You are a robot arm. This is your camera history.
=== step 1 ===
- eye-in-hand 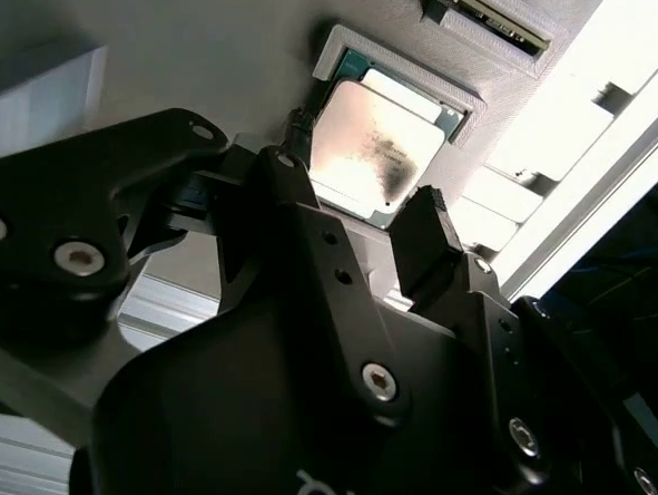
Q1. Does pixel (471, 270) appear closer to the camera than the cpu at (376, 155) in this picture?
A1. yes

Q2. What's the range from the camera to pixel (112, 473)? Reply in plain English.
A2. The distance between the lens and pixel (112, 473) is 5.1 centimetres.

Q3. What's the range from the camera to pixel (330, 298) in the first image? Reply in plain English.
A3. Along the camera's viewing axis, pixel (330, 298) in the first image is 7.7 centimetres out.

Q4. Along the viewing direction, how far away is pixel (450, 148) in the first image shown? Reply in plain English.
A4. The camera's distance to pixel (450, 148) in the first image shown comes out to 16.9 centimetres.

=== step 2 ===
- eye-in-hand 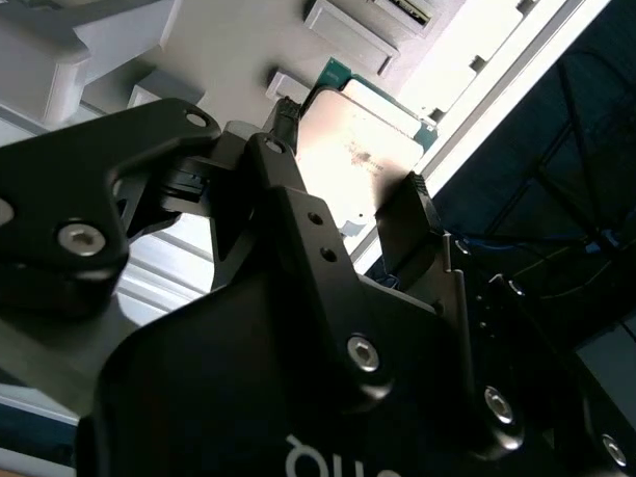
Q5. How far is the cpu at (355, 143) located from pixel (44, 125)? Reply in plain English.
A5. A string stretched from the cpu at (355, 143) to pixel (44, 125) would measure 10.7 centimetres.

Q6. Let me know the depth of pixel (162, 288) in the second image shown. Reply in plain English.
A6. Looking through the camera, pixel (162, 288) in the second image shown is about 37.6 centimetres away.

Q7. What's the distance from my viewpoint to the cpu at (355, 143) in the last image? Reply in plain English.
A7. Measured from the camera, the cpu at (355, 143) in the last image is 14.4 centimetres away.

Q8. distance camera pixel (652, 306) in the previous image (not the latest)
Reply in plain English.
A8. The image puts pixel (652, 306) in the previous image (not the latest) at a depth of 128.4 centimetres.

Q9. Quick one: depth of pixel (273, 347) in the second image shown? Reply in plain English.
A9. Pixel (273, 347) in the second image shown is at a depth of 7.0 centimetres.

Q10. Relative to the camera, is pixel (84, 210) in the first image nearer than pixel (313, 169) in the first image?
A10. yes

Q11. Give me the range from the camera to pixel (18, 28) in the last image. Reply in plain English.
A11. Looking through the camera, pixel (18, 28) in the last image is about 12.1 centimetres away.

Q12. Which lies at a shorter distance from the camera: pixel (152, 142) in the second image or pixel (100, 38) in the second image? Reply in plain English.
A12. Comparing how far pixel (152, 142) in the second image and pixel (100, 38) in the second image are from the camera, the nearer is pixel (152, 142) in the second image.

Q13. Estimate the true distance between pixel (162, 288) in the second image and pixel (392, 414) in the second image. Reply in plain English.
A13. The distance of pixel (162, 288) in the second image from pixel (392, 414) in the second image is about 34.3 centimetres.

